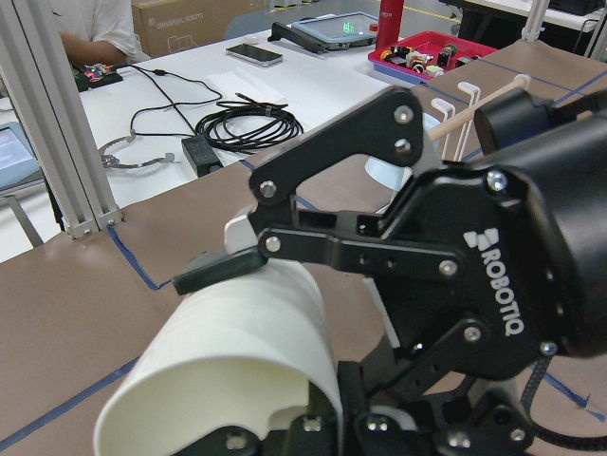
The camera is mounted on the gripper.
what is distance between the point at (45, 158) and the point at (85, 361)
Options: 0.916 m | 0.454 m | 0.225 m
0.225 m
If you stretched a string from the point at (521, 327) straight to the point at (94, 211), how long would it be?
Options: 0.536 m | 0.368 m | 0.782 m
0.536 m
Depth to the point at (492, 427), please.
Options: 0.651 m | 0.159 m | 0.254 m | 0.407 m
0.159 m
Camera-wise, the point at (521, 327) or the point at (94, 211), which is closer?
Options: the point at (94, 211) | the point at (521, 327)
the point at (521, 327)
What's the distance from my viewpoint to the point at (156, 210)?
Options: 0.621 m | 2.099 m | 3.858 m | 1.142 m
0.621 m
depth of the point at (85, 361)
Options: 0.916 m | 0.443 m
0.443 m
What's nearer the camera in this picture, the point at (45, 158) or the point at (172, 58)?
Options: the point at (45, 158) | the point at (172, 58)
the point at (45, 158)
